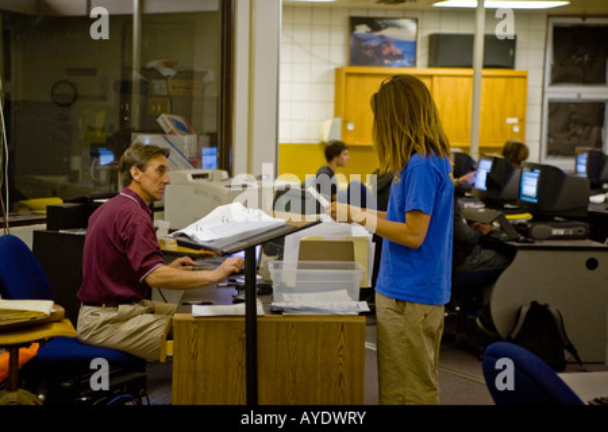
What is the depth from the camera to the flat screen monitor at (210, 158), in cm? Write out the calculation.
Edge pixels: (209, 146), (209, 169)
True size parallel to the image plane ≈ 18.1 cm
Apparent size = 169 - 146 = 23 px
Focal length ≈ 730 px
Depth = focal length · true size / apparent size = 730 · 18.1 / 23 = 574.5 cm
